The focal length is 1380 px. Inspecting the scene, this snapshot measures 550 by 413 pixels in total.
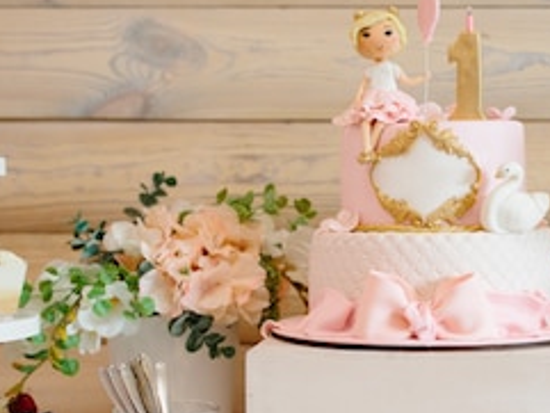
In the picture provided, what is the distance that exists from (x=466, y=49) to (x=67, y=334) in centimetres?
60

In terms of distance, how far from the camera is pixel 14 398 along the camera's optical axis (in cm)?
164

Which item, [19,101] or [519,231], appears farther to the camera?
[19,101]

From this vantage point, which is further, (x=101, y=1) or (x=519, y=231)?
(x=101, y=1)

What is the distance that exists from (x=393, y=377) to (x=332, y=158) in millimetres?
572

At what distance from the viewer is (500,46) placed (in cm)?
193

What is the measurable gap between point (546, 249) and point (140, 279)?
508 millimetres

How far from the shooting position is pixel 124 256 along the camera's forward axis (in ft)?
5.86

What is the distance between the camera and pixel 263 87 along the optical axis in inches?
78.0

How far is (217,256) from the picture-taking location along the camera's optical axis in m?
1.73

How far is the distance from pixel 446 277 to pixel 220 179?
21.4 inches

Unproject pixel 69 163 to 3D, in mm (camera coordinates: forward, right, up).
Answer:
(2021, -292, 61)

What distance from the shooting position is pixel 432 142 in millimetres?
1553

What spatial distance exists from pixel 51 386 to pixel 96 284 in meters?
0.36

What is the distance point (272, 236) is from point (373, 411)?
39 cm

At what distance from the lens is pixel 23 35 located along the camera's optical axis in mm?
2023

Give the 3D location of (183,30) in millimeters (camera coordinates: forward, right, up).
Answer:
(1998, -128, 249)

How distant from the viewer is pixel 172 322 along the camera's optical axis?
5.79 ft

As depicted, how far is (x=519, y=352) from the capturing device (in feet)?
4.77

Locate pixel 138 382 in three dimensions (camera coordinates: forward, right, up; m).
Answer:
(1.52, -0.15, -0.19)

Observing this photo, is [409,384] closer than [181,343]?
Yes
